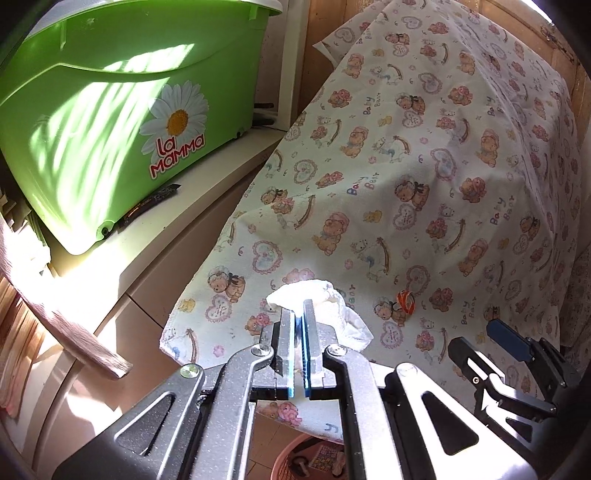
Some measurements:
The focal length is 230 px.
Locate the white cabinet and estimate the distance from the camera (mm).
(148,259), 223 millimeters
Which of the spot at (324,416) or the spot at (315,196) is the shorter distance from the camera? Reply in plain English.
The spot at (324,416) is in front.
Work out how far the spot at (424,112) is from the camera's viewpoint. Reply in plain English.
It's about 204 millimeters away.
Tell me the distance from the viewpoint to the crumpled white tissue. Reply in plain English.
That's 133 millimeters.
